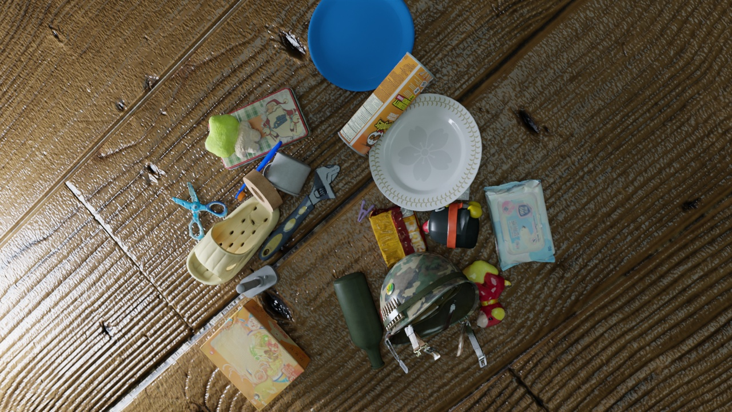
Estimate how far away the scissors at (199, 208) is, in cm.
119.3
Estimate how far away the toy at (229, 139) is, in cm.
110.1
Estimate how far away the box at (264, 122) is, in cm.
113.8
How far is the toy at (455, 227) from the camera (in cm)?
107.7
